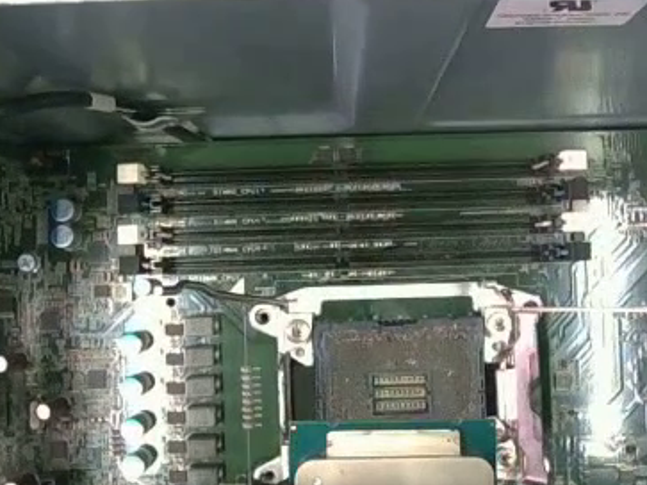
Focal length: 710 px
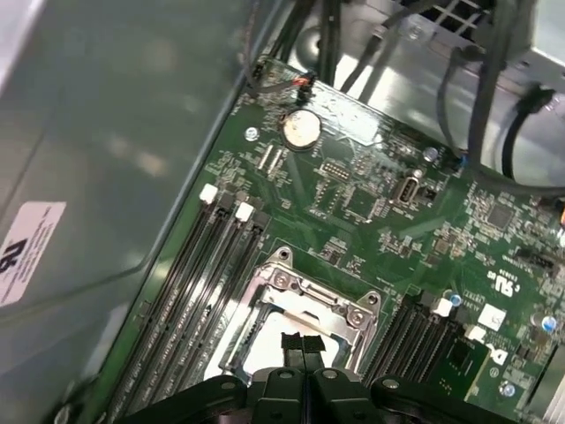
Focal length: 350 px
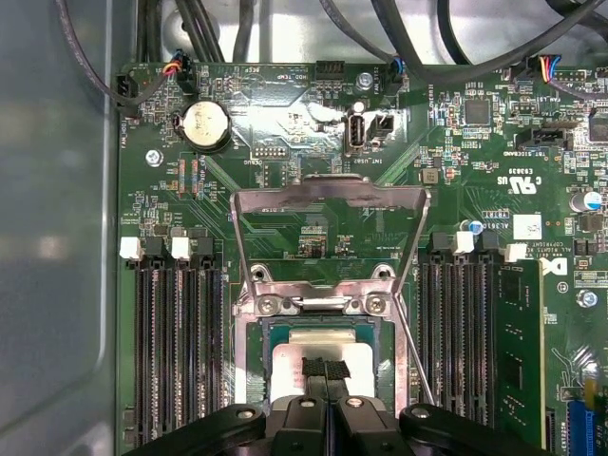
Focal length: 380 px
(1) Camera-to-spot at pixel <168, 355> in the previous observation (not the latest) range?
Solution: Roughly 19.7 centimeters.
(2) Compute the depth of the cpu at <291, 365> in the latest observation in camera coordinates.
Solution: 16.0 centimeters.
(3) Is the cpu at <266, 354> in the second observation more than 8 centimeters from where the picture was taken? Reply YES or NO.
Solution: YES
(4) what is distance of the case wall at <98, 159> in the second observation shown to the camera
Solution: I'd estimate 10.1 centimeters.
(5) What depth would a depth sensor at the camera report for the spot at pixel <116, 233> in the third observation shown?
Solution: Approximately 16.9 centimeters.
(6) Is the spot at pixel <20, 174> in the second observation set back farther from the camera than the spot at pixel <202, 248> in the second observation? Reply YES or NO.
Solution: NO
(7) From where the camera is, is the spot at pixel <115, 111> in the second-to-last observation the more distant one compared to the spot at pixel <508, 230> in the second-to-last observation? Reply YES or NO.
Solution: NO
